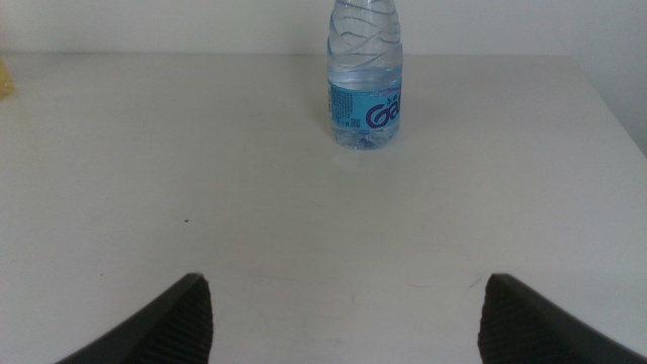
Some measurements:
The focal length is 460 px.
Query: How far is the bottle from the tool's pointing line, up or down, in the wrist camera image?
(A) up by 4.5cm
(B) down by 4.5cm
Result: A
Query: Which way to the bottle from the tool tip, left or right?
(A) right
(B) left
Result: A
Query: Depth to the bottle, please.
(A) 21.3cm
(B) 37.7cm
(C) 12.0cm
(D) 66.9cm
Result: B
